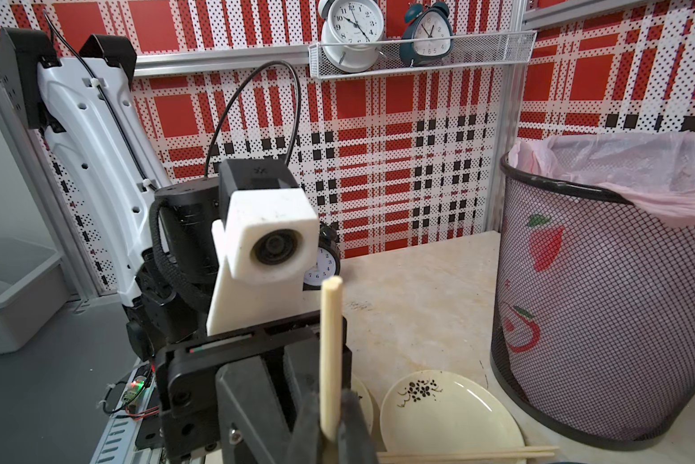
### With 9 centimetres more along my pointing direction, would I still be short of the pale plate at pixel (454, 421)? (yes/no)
Yes

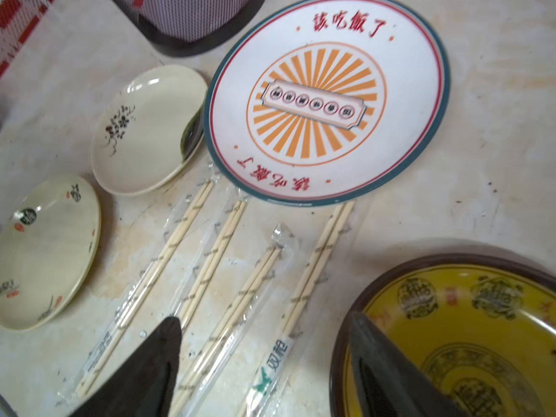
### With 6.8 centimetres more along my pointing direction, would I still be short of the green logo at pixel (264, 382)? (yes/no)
No

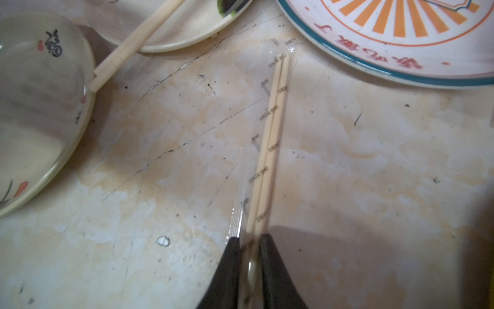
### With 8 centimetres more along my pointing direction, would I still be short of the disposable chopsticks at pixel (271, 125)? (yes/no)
No

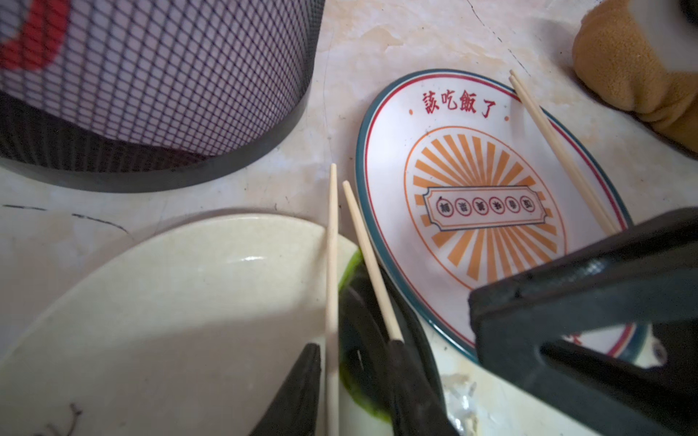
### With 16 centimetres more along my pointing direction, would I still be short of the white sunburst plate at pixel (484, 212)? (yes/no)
No

